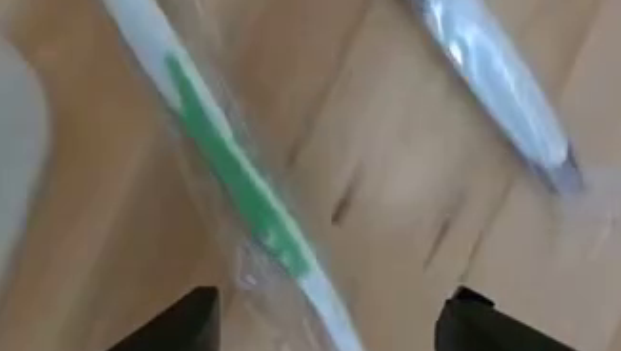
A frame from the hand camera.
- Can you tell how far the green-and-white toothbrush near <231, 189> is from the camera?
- 150 millimeters
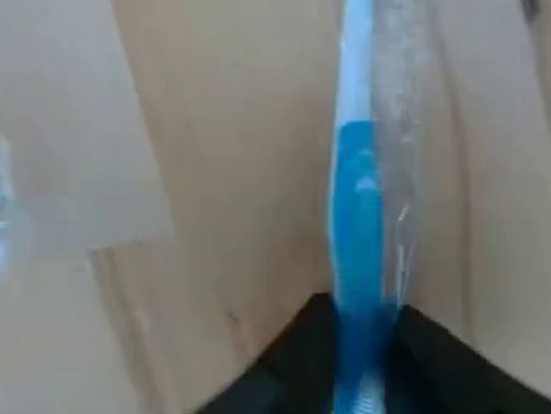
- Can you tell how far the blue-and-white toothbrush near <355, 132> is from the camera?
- 100 millimeters
